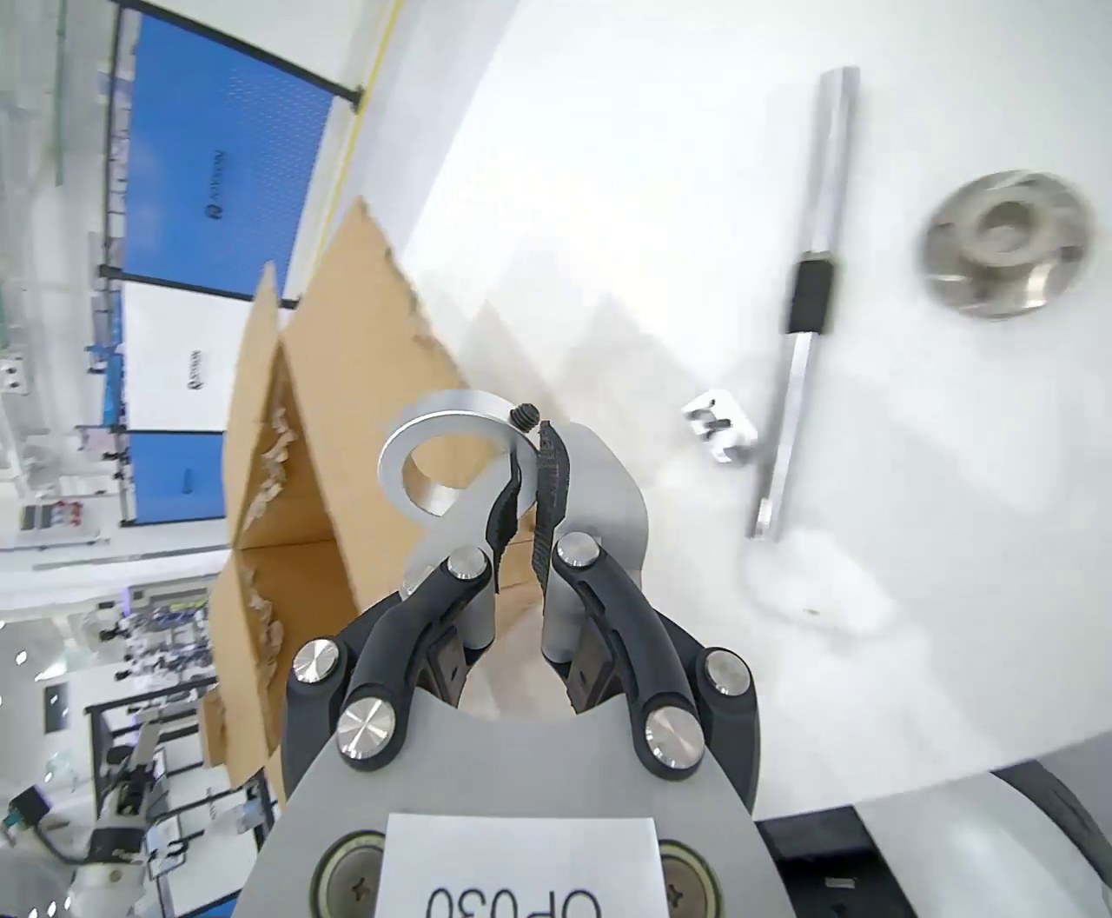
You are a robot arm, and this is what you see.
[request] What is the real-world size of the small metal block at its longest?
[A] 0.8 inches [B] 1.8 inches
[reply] [B] 1.8 inches
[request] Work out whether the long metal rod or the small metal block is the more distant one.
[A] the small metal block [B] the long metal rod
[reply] [A] the small metal block
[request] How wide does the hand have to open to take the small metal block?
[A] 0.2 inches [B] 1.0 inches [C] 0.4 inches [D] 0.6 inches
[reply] [B] 1.0 inches
